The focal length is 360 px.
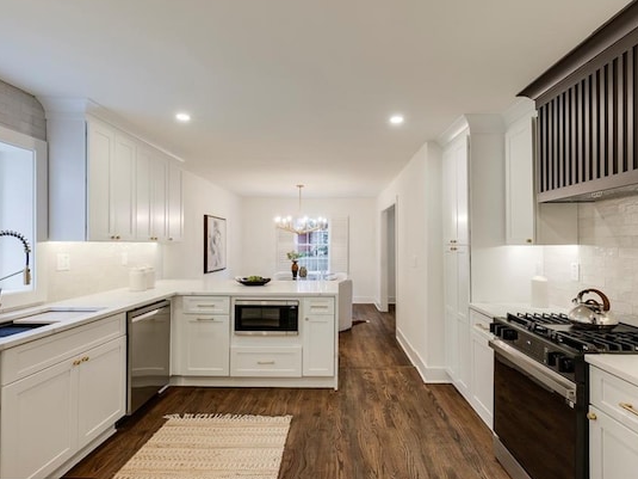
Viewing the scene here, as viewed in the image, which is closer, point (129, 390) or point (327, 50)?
point (327, 50)

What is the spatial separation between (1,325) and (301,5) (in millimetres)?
2594

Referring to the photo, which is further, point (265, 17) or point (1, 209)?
point (1, 209)

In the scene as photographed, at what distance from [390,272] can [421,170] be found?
4.55 m

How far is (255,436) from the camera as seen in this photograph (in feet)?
8.73

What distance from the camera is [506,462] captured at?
7.16 feet

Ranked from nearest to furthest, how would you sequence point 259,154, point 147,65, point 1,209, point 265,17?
point 265,17 → point 147,65 → point 1,209 → point 259,154

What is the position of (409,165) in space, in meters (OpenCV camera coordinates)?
(1.20, -0.97, 4.72)

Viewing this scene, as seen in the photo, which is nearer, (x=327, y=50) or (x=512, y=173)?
(x=327, y=50)

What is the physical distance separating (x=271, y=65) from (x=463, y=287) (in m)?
2.40

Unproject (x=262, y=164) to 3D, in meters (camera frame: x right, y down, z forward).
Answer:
(-0.75, -1.02, 4.99)

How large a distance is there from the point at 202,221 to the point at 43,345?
4197mm

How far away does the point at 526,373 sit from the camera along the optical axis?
1934mm

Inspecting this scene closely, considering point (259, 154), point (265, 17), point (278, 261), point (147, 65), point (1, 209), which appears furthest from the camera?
point (278, 261)

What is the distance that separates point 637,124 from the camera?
1670mm

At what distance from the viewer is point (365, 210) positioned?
27.6ft

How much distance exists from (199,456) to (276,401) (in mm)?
938

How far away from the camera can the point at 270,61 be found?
2.18 m

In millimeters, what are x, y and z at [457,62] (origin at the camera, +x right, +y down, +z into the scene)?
(834, -1059, 2147)

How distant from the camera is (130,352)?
2882 millimetres

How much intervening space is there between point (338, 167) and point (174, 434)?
145 inches

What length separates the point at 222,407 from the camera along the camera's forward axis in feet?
10.4

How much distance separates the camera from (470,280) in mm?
3084
